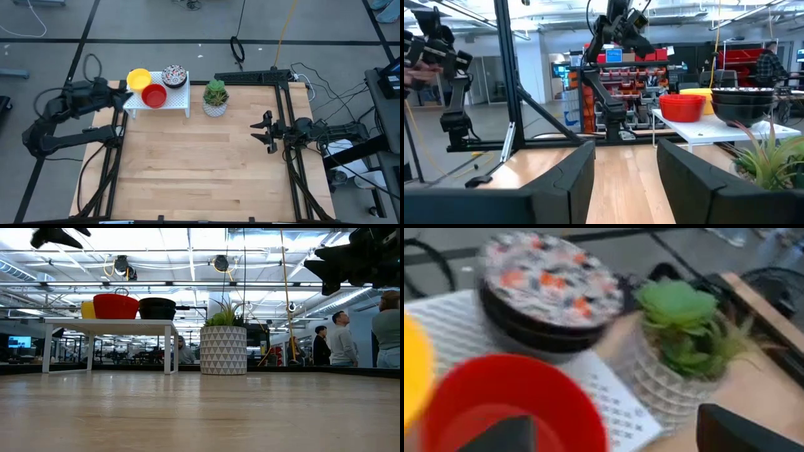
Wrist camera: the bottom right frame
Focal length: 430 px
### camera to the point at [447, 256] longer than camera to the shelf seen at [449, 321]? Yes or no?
yes

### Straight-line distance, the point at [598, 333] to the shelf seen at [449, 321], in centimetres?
roughly 13.6 cm

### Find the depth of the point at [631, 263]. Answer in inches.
roughly 97.9 in

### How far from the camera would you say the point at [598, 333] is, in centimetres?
roughly 33.4 cm

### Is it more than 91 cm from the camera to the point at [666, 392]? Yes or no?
no

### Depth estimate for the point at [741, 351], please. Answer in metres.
roughly 0.500 m

